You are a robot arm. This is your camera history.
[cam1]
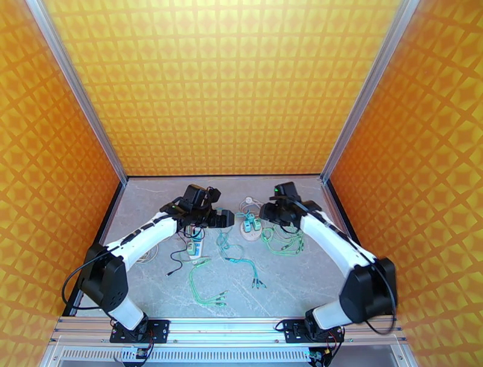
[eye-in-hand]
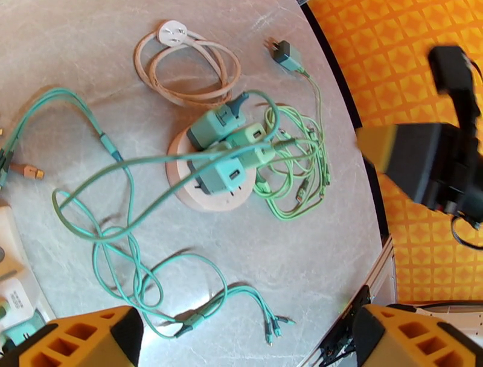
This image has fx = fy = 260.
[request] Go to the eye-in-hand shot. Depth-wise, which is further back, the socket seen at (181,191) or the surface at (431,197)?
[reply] the socket seen at (181,191)
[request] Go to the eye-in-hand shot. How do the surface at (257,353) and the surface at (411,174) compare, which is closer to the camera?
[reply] the surface at (411,174)
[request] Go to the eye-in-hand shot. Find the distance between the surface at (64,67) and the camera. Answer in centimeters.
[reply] 18.7 cm
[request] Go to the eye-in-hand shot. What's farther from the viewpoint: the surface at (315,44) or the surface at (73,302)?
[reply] the surface at (315,44)
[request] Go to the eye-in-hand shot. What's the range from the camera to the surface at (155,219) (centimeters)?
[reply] 24.6 cm
